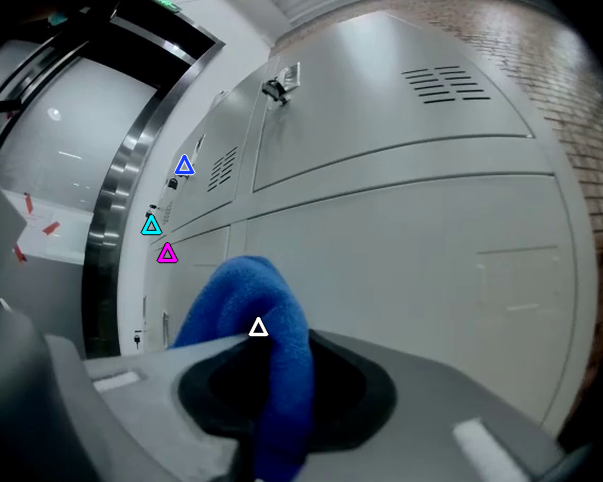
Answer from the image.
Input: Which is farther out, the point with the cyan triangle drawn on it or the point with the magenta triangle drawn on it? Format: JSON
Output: {"result": "point with the cyan triangle drawn on it"}
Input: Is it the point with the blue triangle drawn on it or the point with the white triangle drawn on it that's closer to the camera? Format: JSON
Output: {"result": "point with the white triangle drawn on it"}
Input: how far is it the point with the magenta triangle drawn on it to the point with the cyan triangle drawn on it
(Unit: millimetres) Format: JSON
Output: {"result_mm": 357}
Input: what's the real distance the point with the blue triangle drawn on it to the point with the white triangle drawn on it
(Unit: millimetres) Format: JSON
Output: {"result_mm": 534}
